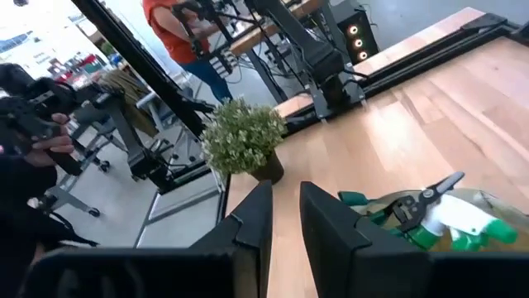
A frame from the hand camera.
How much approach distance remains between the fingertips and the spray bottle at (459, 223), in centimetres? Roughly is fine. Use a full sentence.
The approach depth from the fingertips to the spray bottle at (459, 223) is about 11 cm.
